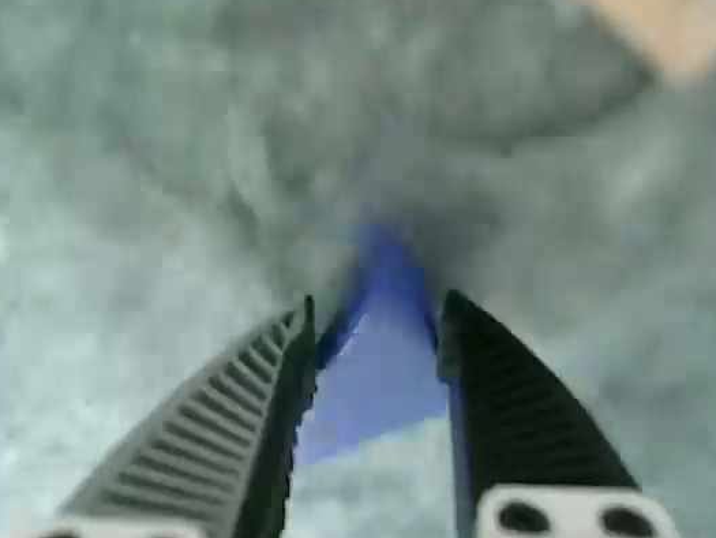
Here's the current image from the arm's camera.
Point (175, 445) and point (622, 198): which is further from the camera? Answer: point (622, 198)
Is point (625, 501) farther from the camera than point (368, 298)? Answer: No
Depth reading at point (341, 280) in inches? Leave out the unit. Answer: 4.9
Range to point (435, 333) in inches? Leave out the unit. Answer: 4.9
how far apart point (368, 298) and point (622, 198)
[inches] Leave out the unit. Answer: 2.0
